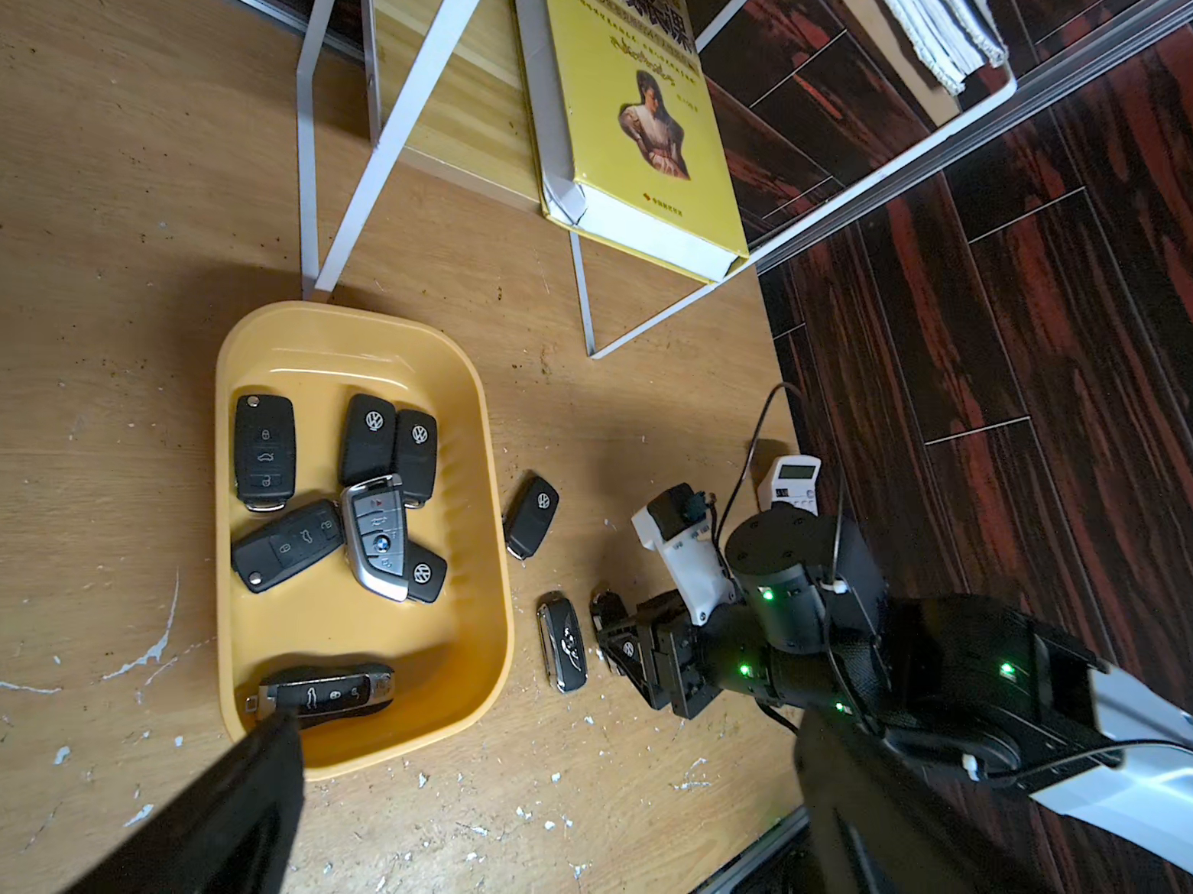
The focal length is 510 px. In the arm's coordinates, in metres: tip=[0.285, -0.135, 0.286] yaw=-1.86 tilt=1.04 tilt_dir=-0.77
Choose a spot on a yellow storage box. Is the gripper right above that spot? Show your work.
Yellow storage box: at (348, 315)
Where the gripper would land: (245, 693)
Offset right in the picture ≈ 0.007 m
Offset up in the picture ≈ 0.210 m
Picture right, in the arm's axes = (cos(yaw), sin(yaw)) = (cos(-1.86), sin(-1.86)) = (-0.285, -0.958)
Picture up, in the arm's axes = (-sin(yaw), cos(yaw)) = (0.958, -0.285)
Move = offset right × picture right + offset up × picture up = 0.007 × (-0.285, -0.958) + 0.210 × (0.958, -0.285) = (0.199, -0.067) m
Goal = tip + move = (0.285, -0.135) + (0.199, -0.067) = (0.484, -0.202) m
Distance to move = √(0.199² + (-0.067)²) = 0.210 m
Lined up (within 0.02 m)? 0.210 ≥ 0.02, so no
